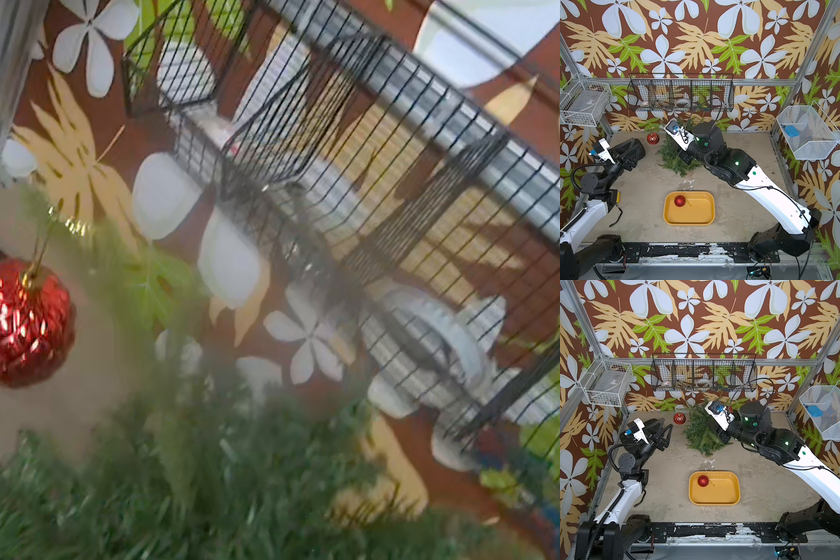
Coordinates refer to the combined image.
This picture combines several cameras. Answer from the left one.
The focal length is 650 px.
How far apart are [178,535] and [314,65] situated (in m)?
0.44

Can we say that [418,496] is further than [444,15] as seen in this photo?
Yes

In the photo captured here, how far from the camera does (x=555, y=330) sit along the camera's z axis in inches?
21.89

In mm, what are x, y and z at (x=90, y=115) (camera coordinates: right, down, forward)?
(-224, -182, 741)

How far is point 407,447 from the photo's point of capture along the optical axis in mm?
644

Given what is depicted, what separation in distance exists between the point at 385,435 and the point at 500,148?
26.7 centimetres

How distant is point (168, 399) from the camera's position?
26.0cm

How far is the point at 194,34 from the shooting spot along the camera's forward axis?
64.0cm

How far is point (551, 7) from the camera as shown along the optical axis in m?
0.50

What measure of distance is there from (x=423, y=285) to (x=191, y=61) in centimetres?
29.2

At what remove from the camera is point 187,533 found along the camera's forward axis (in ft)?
0.78

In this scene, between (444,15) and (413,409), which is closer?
(444,15)

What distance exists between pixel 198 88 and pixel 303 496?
51.2cm

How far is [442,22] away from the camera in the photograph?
0.53 meters

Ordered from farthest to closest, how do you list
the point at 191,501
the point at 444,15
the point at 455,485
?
the point at 455,485
the point at 444,15
the point at 191,501

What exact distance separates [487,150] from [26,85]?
55.5 centimetres

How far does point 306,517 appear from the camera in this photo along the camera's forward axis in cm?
21.3

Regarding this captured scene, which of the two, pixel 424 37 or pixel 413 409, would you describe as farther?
pixel 413 409

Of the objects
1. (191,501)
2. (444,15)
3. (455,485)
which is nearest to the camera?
(191,501)

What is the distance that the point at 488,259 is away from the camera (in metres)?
0.56

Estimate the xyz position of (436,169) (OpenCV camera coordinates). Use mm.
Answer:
(109, -79, 564)

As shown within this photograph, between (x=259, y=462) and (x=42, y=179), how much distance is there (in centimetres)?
68.8

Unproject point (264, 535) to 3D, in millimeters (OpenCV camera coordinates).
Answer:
(-7, 78, 219)
